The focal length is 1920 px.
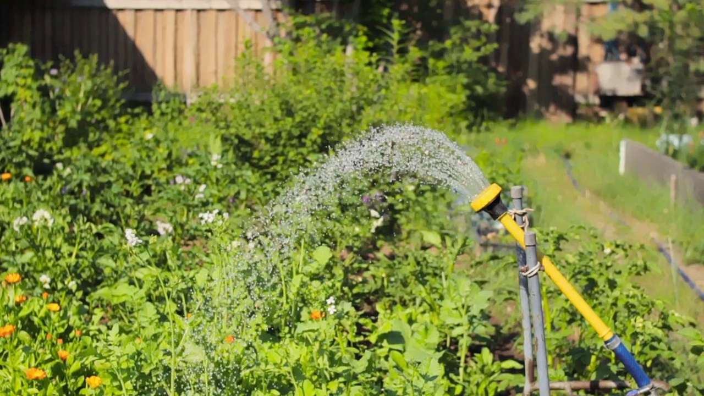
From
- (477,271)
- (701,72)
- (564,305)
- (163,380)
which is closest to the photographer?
(163,380)

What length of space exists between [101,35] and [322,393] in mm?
16468

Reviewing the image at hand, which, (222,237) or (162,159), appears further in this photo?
(162,159)

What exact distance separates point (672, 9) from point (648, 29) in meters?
0.92

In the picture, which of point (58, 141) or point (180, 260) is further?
point (58, 141)

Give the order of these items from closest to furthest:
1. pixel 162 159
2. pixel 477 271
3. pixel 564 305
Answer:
pixel 564 305 < pixel 477 271 < pixel 162 159

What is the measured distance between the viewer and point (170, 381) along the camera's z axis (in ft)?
16.6

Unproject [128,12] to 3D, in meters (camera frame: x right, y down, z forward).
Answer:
(-2.41, -2.01, 20.80)

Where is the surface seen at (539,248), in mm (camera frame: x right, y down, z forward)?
(717, 192, 7332)

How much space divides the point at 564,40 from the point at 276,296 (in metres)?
15.7

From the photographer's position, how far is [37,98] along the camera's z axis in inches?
529

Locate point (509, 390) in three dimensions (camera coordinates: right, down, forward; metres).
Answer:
(0.55, 0.68, 6.77)

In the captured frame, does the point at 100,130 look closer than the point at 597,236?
No

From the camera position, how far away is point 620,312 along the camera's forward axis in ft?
23.3

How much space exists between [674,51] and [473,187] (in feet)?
43.9

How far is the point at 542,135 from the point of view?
1906cm

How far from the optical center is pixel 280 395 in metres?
5.18

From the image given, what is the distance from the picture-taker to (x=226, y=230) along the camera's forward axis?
6.09 m

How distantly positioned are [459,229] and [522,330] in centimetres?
137

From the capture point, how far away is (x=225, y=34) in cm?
2045

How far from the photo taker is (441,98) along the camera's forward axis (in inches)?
631

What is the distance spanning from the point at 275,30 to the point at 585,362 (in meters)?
13.4

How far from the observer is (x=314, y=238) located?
277 inches
